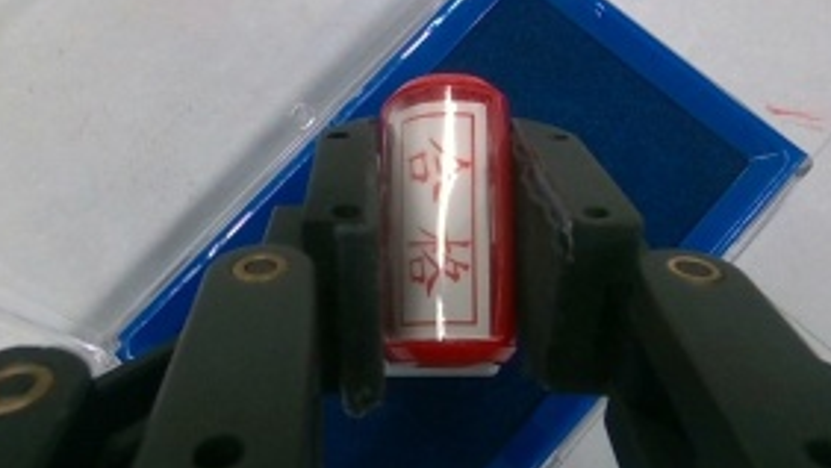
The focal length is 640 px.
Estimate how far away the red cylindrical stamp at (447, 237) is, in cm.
10.5
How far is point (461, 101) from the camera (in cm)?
10.5
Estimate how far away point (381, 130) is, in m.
0.113
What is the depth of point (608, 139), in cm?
14.2
